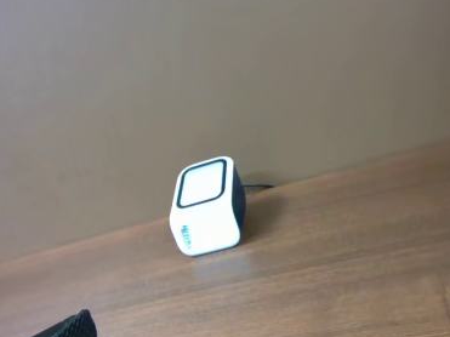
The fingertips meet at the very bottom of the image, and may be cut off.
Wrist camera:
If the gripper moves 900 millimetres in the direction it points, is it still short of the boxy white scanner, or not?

No.

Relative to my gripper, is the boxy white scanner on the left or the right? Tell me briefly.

It's left for the boxy white scanner.

